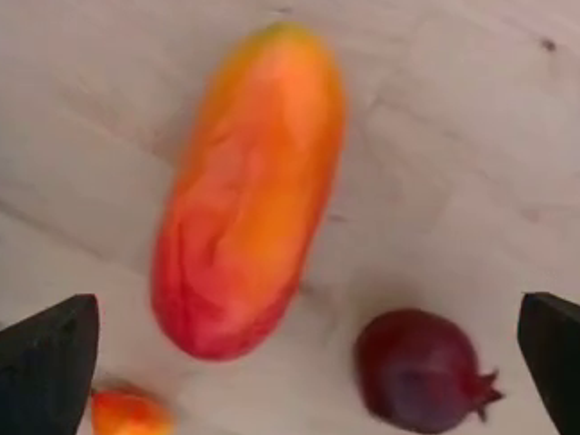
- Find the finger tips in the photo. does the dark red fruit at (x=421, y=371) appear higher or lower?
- In the photo, the dark red fruit at (x=421, y=371) appears lower than the finger tips.
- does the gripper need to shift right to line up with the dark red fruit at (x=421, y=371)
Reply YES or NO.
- YES
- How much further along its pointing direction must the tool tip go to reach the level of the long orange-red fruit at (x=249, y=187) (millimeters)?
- Looks like 72 millimeters.
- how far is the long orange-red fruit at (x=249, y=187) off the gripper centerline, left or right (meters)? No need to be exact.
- From here, 0.01 meters left.
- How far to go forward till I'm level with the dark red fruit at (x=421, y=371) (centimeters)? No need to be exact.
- Approx. 8 centimeters.
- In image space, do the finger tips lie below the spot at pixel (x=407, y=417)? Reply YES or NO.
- NO.
